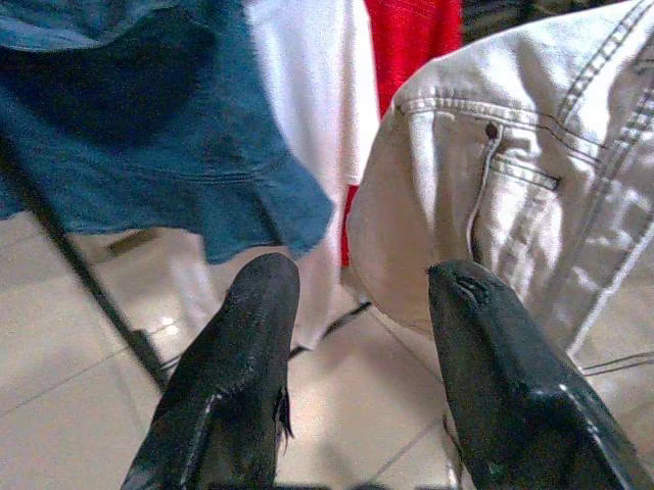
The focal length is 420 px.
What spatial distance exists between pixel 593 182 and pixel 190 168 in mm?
350

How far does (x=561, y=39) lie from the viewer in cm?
22.5

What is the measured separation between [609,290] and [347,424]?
0.671 meters

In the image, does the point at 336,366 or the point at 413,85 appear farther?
the point at 336,366

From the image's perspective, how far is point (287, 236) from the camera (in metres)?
0.436

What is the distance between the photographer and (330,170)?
0.516 m

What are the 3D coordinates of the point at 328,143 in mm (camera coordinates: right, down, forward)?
(-3, -120, 493)

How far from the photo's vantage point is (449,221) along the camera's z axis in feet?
0.950

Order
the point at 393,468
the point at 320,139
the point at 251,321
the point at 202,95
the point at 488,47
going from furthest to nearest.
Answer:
the point at 393,468 > the point at 320,139 > the point at 202,95 > the point at 488,47 > the point at 251,321

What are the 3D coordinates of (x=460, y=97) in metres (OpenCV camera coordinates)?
(0.080, -0.091, 0.255)

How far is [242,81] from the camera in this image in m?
0.343

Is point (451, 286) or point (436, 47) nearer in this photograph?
point (451, 286)

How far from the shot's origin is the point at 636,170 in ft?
0.691

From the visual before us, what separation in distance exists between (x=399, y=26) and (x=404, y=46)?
0.079 feet

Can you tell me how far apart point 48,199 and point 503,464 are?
0.532 metres

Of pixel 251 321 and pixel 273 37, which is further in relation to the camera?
pixel 273 37

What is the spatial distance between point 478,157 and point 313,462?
687 millimetres

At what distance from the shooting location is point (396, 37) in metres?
0.491

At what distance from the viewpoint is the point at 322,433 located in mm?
793

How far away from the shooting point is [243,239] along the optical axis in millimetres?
471

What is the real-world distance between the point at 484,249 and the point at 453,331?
0.641ft

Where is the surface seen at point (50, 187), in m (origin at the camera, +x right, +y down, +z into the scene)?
(-0.308, -0.063, 0.455)

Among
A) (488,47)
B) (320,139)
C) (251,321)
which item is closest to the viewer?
(251,321)
